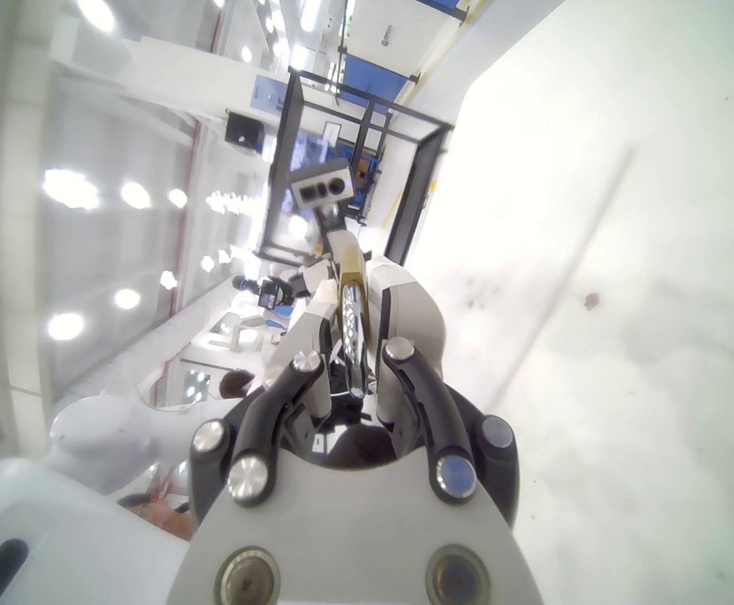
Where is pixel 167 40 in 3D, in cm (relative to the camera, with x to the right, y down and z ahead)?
(-259.4, -324.6, 324.5)

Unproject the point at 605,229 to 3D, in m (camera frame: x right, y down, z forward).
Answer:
(0.188, -0.049, 0.211)

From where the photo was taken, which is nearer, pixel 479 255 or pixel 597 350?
pixel 597 350

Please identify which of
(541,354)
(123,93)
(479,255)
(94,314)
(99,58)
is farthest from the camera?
(94,314)

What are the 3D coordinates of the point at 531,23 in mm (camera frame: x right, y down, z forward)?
(1042, -1714, 1623)

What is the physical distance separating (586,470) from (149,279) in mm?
5594

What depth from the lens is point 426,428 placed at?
6.9cm

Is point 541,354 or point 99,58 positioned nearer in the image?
point 541,354

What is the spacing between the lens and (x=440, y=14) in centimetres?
304.5

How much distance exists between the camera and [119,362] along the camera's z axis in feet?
13.005

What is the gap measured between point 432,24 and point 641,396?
180.46 inches

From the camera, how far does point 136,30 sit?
2779mm

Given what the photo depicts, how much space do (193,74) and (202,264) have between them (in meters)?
3.344

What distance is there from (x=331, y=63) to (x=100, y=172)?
3888 mm

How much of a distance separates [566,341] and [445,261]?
26.2 centimetres

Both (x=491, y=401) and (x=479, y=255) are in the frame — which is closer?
(x=491, y=401)

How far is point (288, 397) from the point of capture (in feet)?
0.247

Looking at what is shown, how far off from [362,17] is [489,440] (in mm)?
4948

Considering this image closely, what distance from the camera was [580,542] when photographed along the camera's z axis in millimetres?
170

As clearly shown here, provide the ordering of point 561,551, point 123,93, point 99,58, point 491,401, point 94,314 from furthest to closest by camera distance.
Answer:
point 94,314
point 123,93
point 99,58
point 491,401
point 561,551

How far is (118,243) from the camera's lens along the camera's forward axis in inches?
142.51

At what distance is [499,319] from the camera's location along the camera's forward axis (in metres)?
0.307

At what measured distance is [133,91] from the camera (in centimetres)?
301.6
